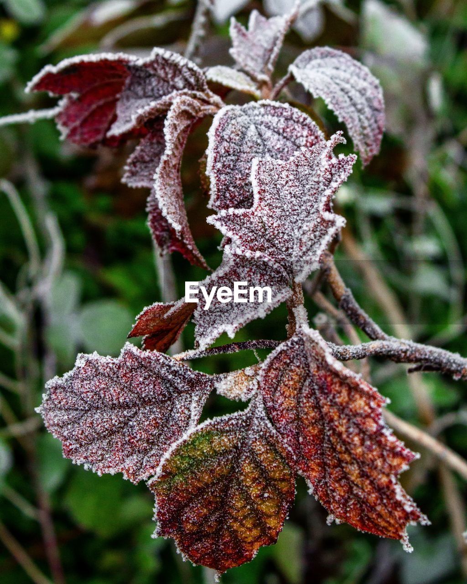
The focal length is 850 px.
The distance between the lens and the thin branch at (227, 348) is 8.6 in.
